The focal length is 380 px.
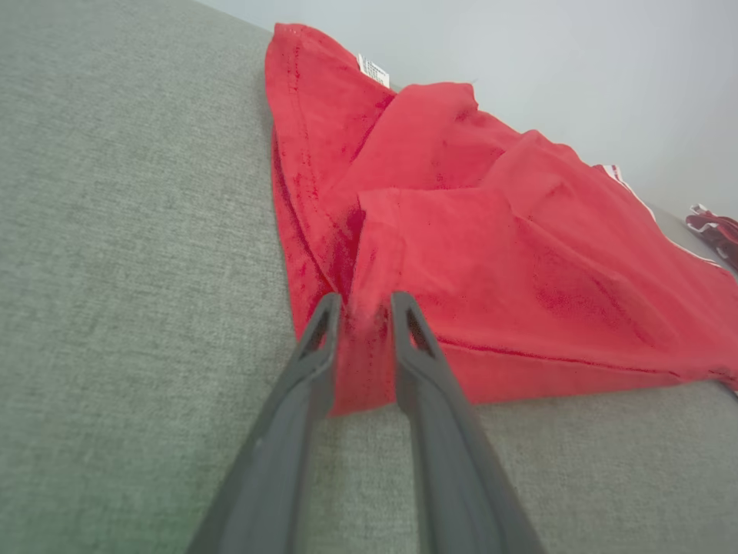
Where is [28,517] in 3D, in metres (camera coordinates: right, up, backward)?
(-0.080, -0.056, -0.078)

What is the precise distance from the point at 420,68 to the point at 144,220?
49.6 cm

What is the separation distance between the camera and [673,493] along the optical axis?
0.17 m

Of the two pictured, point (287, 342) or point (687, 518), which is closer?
point (287, 342)

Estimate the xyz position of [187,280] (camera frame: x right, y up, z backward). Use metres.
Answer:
(-0.062, -0.001, -0.126)

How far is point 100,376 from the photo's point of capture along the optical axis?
100 millimetres

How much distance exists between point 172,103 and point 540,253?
0.20 metres

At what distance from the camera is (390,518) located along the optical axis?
0.11m

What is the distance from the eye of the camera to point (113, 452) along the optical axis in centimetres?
9.1

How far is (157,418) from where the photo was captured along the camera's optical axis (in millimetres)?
100

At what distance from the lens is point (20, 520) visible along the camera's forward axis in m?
0.08

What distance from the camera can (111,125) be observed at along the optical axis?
0.505 feet

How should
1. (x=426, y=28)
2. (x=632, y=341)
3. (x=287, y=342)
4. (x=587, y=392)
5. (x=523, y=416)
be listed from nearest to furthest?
(x=287, y=342)
(x=523, y=416)
(x=587, y=392)
(x=632, y=341)
(x=426, y=28)

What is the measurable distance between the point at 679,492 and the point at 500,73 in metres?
0.54

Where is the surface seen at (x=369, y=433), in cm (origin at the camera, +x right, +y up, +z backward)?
(0.0, -5.3, -12.2)

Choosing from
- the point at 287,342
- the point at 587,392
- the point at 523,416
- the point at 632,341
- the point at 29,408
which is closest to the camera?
the point at 29,408

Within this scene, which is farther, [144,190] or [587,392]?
[587,392]

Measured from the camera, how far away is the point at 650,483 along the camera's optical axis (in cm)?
16.3

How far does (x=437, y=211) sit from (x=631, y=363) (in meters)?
0.13

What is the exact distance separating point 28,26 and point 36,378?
0.19m

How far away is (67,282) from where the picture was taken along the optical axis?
0.359ft

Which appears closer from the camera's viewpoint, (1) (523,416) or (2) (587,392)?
(1) (523,416)

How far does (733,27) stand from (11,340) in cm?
82.9
